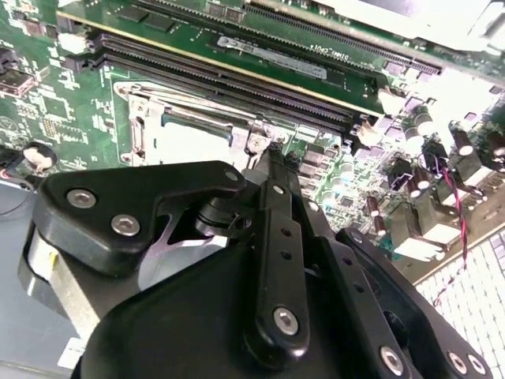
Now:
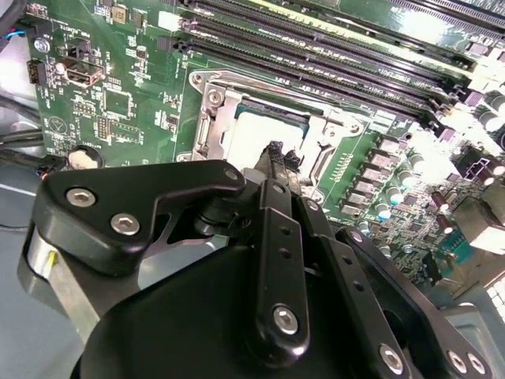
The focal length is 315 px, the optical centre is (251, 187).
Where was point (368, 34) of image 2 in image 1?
[277, 52]
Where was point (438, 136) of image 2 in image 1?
[353, 155]
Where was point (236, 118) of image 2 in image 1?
[163, 126]
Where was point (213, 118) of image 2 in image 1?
[143, 126]
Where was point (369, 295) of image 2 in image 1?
on the gripper
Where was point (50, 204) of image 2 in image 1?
on the gripper
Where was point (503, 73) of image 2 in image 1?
[425, 91]
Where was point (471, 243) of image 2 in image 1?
[396, 250]
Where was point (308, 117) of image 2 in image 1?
[230, 127]
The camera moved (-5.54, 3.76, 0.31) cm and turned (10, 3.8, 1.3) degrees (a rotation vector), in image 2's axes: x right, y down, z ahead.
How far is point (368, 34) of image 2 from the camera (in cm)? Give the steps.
In image 1: (277, 52)
Lens distortion: small
With the camera's turn undone = (277, 52) rotated by (-10, -3.8, -1.3) degrees = (253, 113)
Shift in x = 253 - 368 = -115 px
Pixels from centre = 253 - 251 = 2 px
Depth = (focal length × move right - pixels from centre × move ahead) / shift = (315 × (-5.54) - 2 × 0.31) / (-115) = (-1745.1 - 0.62) / (-115) = -1745.72 / (-115) = 15.2 cm
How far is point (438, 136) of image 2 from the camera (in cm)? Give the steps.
In image 1: (353, 155)
Lens distortion: small
With the camera's turn undone = (353, 155) rotated by (-10, -3.8, -1.3) degrees = (330, 208)
Shift in x = 330 - 438 = -108 px
Pixels from centre = 330 - 251 = 79 px
Depth = (focal length × move right - pixels from centre × move ahead) / shift = (315 × (-5.54) - 79 × 0.31) / (-108) = (-1745.1 - 24.49) / (-108) = -1769.59 / (-108) = 16.4 cm
